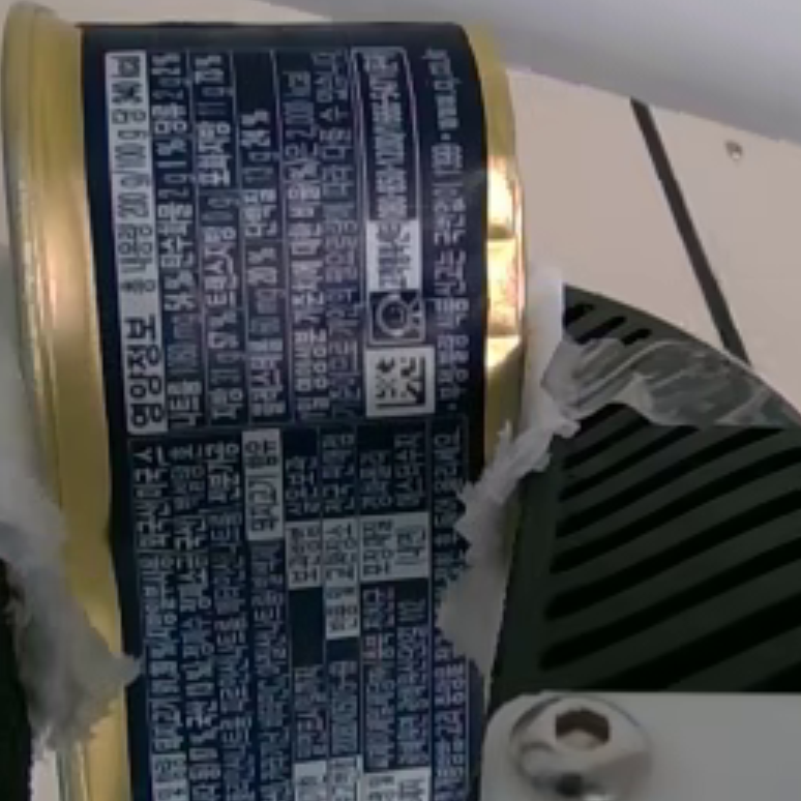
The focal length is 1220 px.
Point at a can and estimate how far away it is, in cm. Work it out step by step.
Pixel: (268, 212)
Opposite edges: (40, 447), (516, 403)
Apparent size = √((516 − 40)² + (447 − 403)²) = 478 px
Actual size ≈ 4.4 cm
Distance from the camera = focal length × actual size / apparent size = 1220 × 4.4 / 478 = 11.2 cm
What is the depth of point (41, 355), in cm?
10.6
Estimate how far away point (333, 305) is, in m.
0.110
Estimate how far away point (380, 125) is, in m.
0.110
